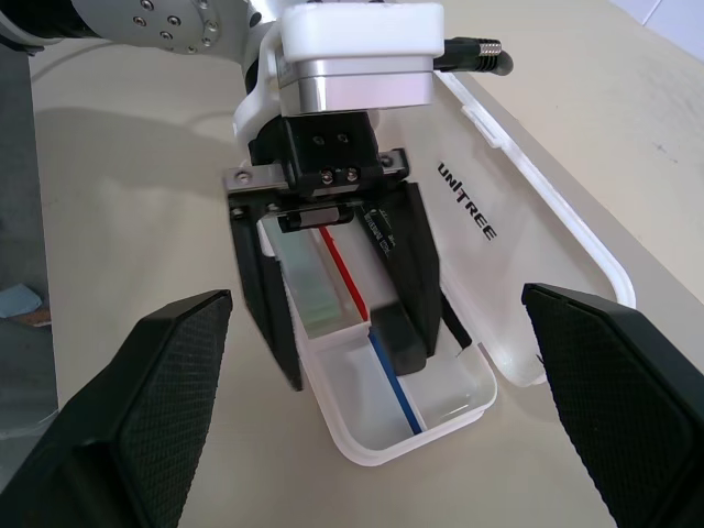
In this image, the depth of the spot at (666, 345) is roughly 6.7 centimetres.
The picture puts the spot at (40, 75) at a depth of 33.1 centimetres.
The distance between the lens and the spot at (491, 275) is 22.8 centimetres.
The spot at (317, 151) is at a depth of 15.9 centimetres.
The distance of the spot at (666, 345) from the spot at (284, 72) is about 10.9 centimetres.
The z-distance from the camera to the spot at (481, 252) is 23.1 centimetres.
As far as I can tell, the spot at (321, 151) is 16.0 centimetres from the camera.
